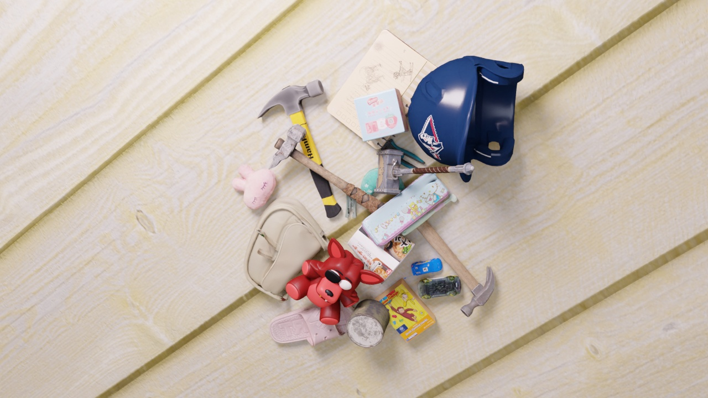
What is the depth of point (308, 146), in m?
1.176
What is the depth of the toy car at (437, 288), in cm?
122.5
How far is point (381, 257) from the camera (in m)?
1.126
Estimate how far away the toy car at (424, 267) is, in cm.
120.8
